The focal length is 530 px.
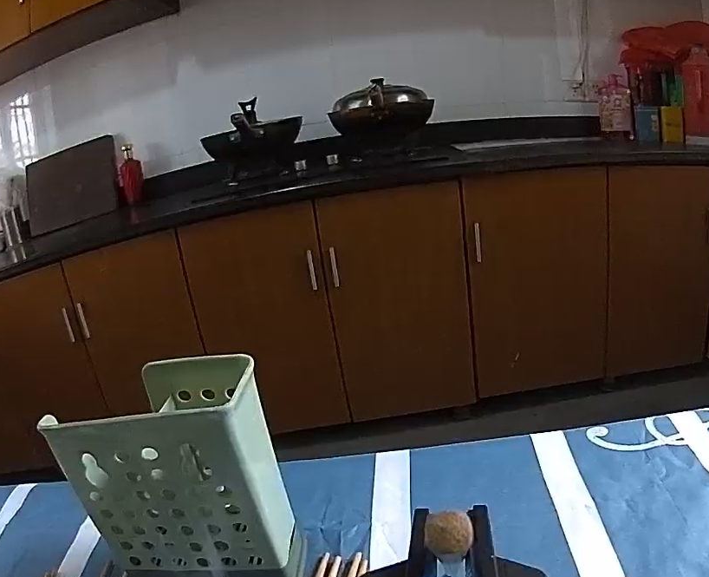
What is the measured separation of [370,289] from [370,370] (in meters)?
0.239

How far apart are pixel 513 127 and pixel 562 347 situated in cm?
84.4

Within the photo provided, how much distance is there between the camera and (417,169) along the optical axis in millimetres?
1343

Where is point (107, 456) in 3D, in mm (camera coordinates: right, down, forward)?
(-142, 86, 268)

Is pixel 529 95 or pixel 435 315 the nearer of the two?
pixel 435 315

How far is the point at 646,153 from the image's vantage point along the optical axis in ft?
4.328

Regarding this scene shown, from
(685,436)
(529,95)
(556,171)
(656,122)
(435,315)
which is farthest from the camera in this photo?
(529,95)

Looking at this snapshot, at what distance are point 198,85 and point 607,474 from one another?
6.135 feet

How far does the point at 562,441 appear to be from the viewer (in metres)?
0.403

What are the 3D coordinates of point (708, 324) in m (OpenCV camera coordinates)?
(1.122, 0.074, 1.445)

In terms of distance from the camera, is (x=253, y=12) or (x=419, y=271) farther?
(x=253, y=12)

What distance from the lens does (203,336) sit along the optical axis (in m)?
1.464

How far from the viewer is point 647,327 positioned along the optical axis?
1.454 metres

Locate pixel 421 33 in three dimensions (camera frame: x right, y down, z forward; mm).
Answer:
(197, -918, 1753)

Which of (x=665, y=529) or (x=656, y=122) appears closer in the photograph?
(x=665, y=529)

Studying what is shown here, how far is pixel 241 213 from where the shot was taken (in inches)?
53.91

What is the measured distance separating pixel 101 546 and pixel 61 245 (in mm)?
1318

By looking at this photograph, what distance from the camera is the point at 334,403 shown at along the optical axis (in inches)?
60.27

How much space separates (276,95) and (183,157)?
39.6 centimetres

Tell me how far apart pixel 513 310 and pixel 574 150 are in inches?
19.37

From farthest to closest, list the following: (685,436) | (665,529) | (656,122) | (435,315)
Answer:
(656,122)
(435,315)
(685,436)
(665,529)

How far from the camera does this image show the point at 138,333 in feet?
4.781

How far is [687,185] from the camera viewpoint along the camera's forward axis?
132.2 centimetres
